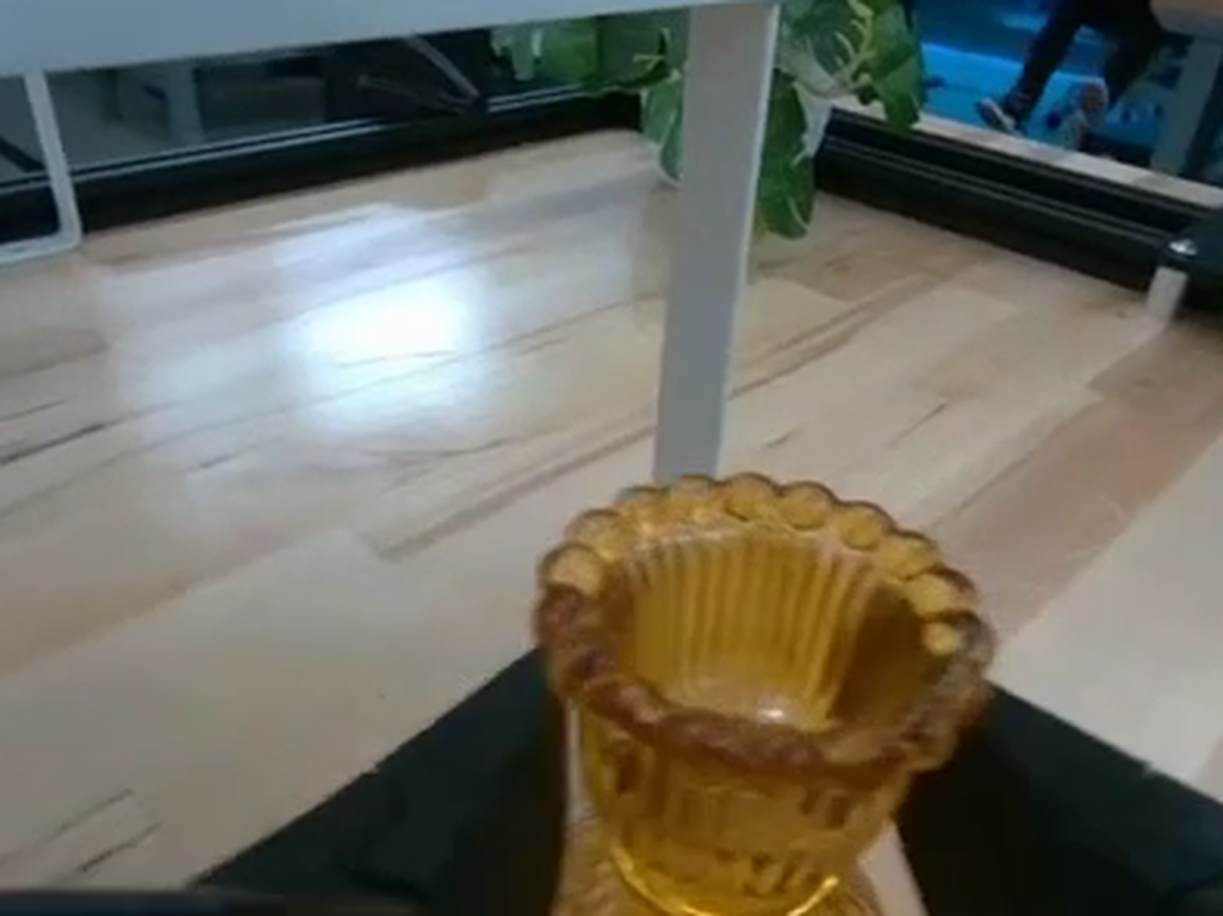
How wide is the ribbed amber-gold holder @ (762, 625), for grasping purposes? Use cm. Approx. 3.7 cm.
